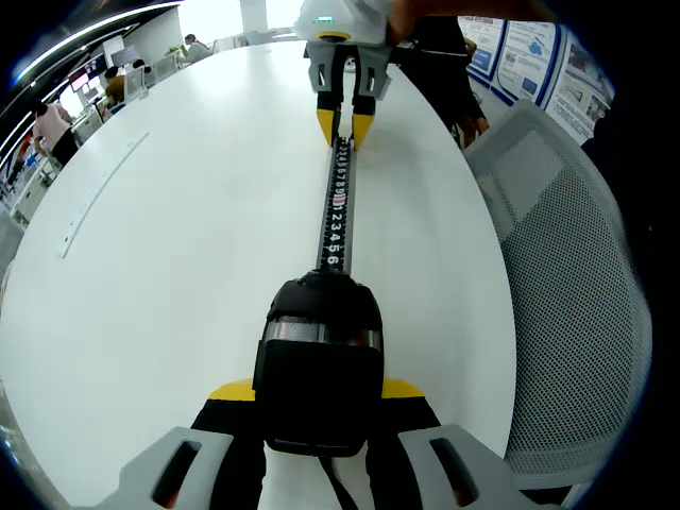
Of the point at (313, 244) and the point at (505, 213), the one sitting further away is the point at (505, 213).
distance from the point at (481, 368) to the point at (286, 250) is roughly 7.5 in
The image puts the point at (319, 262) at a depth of 6.7 in.
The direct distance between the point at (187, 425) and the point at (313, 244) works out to 6.9 in.
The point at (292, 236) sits 7.2 in from the camera.
